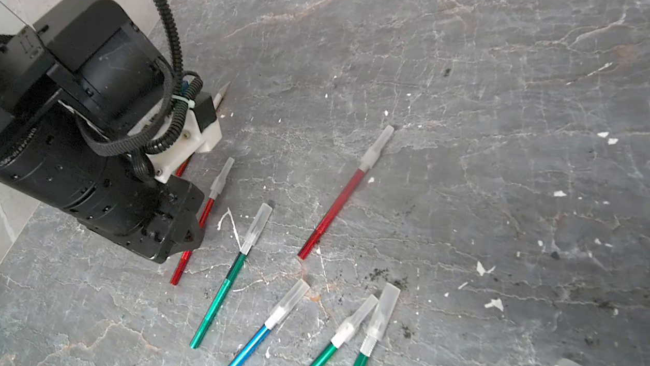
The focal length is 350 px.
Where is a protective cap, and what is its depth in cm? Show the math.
Location: (300, 288)
Endpoints: (266, 326), (305, 282)
Size in pixels = √((305 - 266)² + (326 - 282)²) = 59 px
Real size ≈ 4.9 cm
Depth = focal length · real size / size in pixels = 350 · 4.9 / 59 = 29.1 cm
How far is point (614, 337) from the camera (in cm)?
21.1
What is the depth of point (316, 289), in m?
0.301
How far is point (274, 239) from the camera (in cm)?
33.9
